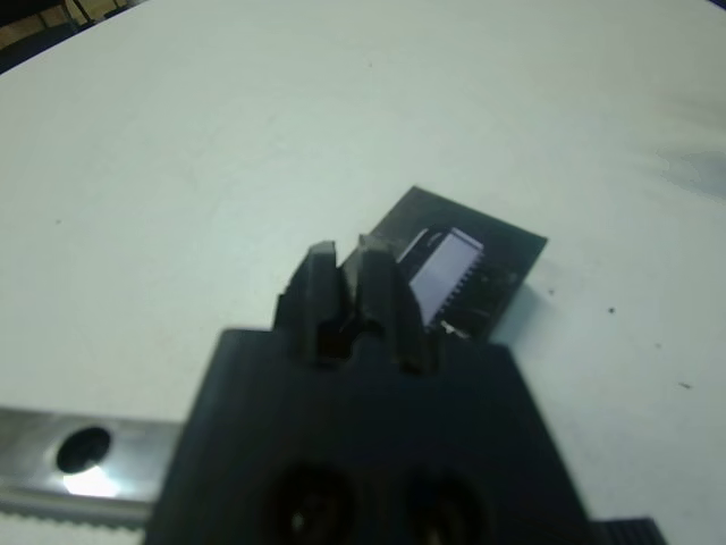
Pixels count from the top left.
Find the depth of the surface at <368, 131>. [cm]
18.6 centimeters

Find the depth of the surface at <494, 227>. [cm]
11.4 centimeters

Find the depth of the surface at <619, 209>. [cm]
13.7 centimeters

Find the depth of the surface at <591, 78>. [cm]
18.5 centimeters

